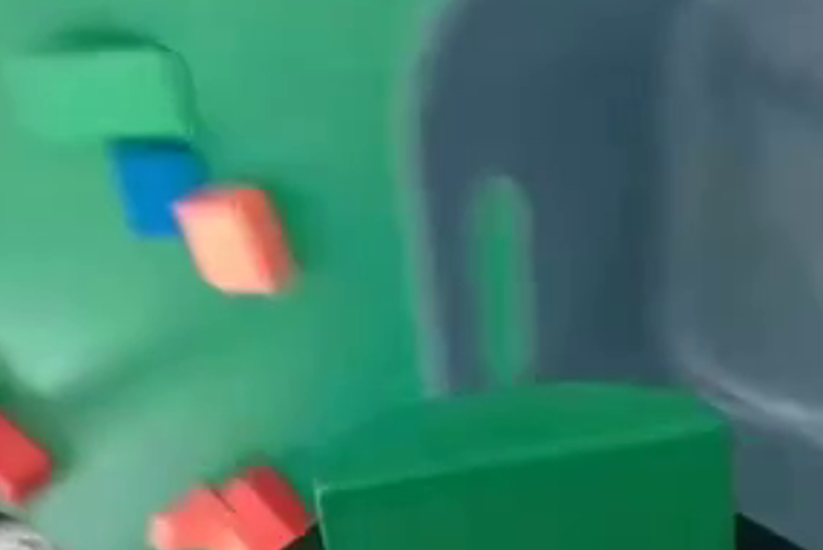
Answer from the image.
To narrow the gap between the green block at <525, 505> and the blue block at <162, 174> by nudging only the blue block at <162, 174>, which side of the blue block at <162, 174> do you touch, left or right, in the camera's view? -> left
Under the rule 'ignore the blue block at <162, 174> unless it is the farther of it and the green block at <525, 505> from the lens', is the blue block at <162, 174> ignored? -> no
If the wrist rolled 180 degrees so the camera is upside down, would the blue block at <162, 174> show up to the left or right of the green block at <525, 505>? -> right
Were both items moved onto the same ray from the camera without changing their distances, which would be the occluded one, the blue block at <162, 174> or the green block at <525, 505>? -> the blue block
